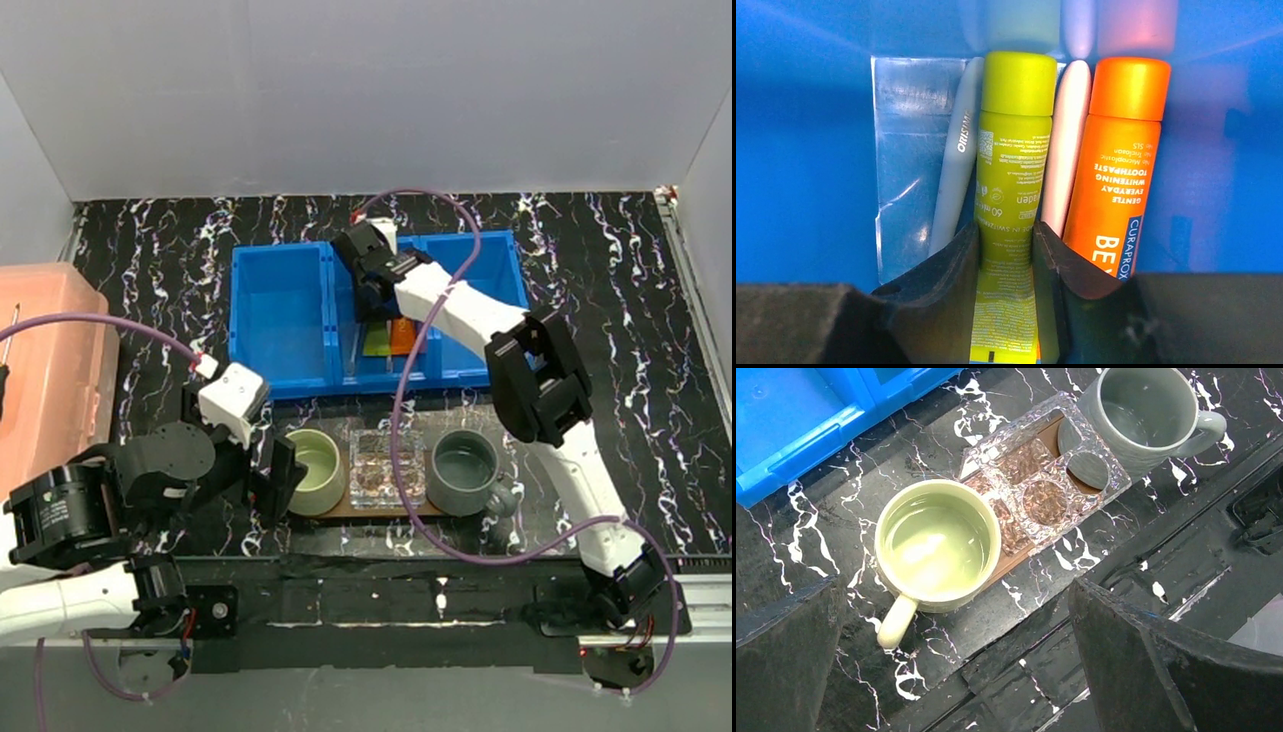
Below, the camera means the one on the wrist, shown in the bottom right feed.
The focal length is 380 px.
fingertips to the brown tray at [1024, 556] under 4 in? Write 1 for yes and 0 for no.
0
